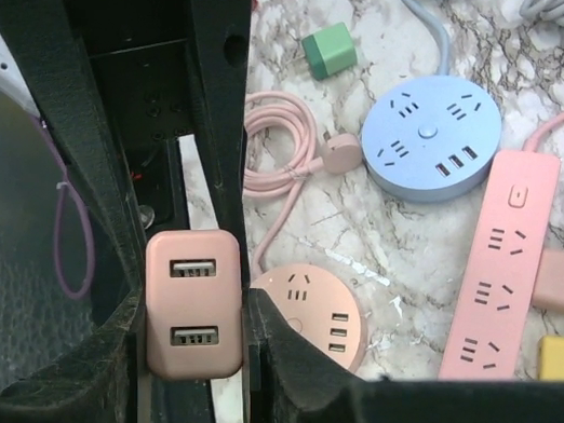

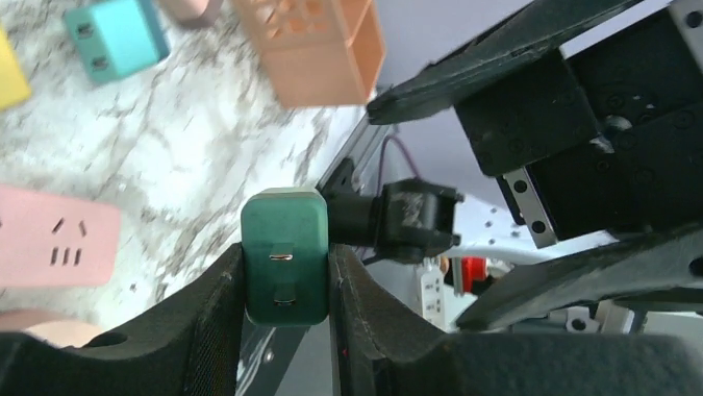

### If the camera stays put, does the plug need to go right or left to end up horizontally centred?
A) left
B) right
B) right

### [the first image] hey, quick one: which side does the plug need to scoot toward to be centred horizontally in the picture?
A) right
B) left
A) right

